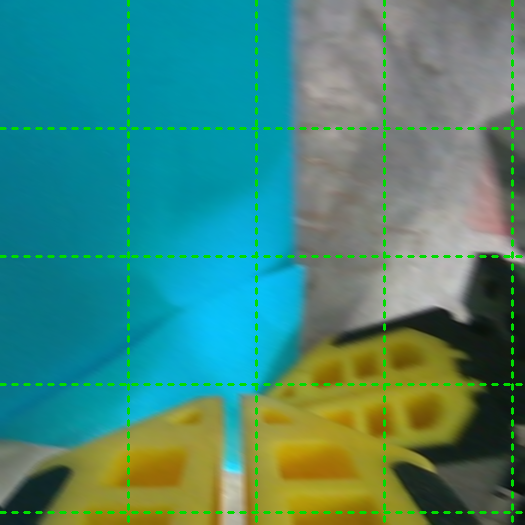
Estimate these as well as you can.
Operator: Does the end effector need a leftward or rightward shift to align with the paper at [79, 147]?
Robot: Left.
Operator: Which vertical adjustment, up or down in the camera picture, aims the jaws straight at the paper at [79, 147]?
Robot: Up.
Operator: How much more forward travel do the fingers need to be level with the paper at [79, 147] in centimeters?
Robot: 1.7 cm.
